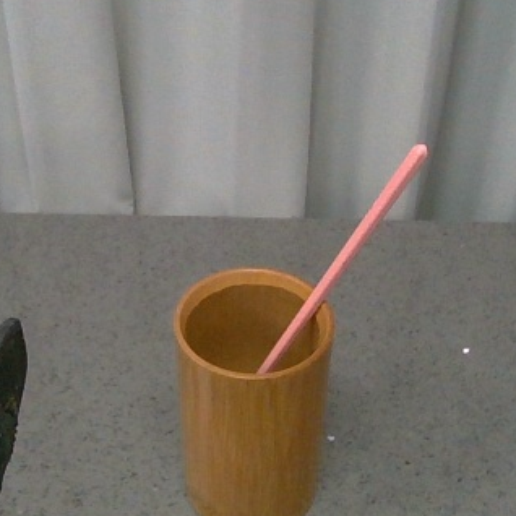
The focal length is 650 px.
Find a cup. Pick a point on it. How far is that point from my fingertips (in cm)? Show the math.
Where the fingertips would meet: at (275, 336), depth ≈ 10.0 cm
Cup: at (250, 427), depth ≈ 31.2 cm
Forward = object depth - fingertip depth = 31.2 - 10.0 = 21.2 cm
Right of the fingertips ≈ 0.5 cm
Down from the fingertips ≈ 9.2 cm
Total distance = √(forward² + right² + down²) = √(21.2² + 0.5² + 9.2²) = 23.1 cm
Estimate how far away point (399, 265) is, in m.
0.574
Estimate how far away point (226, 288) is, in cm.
35.7
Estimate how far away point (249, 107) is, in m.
0.579
